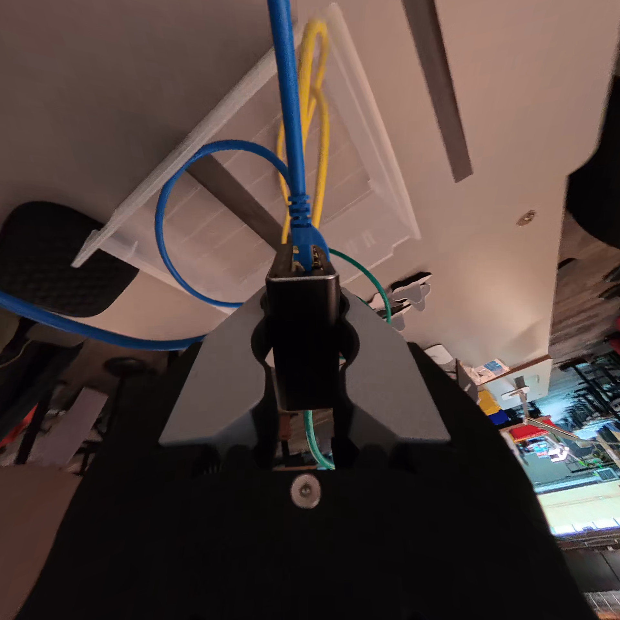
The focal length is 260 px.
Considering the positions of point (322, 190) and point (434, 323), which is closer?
point (322, 190)

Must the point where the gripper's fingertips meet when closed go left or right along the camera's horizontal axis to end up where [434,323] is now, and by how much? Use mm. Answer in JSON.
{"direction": "right", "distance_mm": 367}

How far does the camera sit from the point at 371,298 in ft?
1.87

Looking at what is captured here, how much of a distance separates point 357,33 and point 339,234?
0.627 ft

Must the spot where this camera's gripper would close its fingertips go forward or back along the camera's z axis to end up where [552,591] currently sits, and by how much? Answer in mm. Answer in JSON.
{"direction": "back", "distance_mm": 112}

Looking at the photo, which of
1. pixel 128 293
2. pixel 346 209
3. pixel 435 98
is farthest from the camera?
pixel 128 293

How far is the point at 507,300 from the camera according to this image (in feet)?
2.44

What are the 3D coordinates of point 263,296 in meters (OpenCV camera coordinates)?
(-0.022, -0.006, 0.123)

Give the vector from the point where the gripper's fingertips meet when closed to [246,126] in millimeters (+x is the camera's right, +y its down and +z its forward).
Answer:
(-63, -174, 109)

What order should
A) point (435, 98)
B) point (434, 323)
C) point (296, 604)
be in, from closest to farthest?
point (296, 604) → point (435, 98) → point (434, 323)

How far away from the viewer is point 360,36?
23.0 centimetres

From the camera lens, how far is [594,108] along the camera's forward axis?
32.6 centimetres

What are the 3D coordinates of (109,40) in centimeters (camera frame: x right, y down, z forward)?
(-15.5, -20.8, 20.1)

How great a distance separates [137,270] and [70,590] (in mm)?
385

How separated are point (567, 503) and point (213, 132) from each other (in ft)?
23.04

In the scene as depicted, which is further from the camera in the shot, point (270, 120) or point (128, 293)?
point (128, 293)

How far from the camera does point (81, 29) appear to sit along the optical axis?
0.19m

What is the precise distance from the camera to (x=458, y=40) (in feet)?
0.81

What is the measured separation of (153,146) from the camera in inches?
10.24

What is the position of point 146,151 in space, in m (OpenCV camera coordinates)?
(-0.165, -0.160, 0.262)

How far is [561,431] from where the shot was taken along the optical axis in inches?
57.73

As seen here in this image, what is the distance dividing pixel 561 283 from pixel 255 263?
2764mm

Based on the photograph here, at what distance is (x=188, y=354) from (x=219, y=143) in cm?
21.9

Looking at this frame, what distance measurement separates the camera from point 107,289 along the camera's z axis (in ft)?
1.19

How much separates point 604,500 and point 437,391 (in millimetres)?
7026

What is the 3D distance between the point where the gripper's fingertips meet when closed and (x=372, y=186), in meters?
0.26

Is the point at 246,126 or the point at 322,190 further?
the point at 246,126
